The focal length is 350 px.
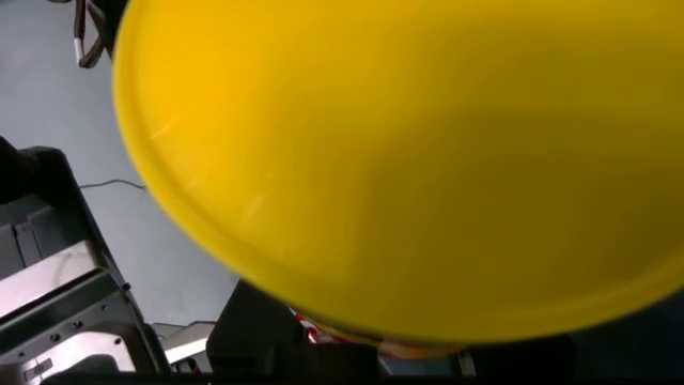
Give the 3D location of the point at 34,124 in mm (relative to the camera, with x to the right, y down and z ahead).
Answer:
(-1422, -319, 1632)

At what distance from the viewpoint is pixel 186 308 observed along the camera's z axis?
115.9cm

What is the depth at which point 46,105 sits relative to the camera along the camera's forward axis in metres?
1.683

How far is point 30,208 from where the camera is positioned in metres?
0.494

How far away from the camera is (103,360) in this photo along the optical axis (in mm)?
412

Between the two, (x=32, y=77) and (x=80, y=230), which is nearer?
(x=80, y=230)

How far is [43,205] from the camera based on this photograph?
0.499 meters

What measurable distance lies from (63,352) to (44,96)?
183.2 cm

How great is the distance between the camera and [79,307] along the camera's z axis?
45.2 centimetres

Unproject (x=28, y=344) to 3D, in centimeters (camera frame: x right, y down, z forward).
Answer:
(-37.9, 18.5, 42.8)

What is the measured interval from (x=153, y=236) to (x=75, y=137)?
2.314ft

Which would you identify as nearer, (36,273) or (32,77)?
(36,273)

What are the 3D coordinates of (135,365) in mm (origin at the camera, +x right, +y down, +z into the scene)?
(-241, 203, 412)

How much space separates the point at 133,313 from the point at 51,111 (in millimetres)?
1724

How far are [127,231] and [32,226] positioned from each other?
0.936 metres

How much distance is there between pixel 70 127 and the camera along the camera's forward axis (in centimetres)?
160.9

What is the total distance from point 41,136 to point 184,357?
1.352m

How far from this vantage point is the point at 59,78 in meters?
1.763

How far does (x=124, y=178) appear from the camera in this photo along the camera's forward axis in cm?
145.4

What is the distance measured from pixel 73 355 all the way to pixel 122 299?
0.076m

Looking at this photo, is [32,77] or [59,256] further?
[32,77]
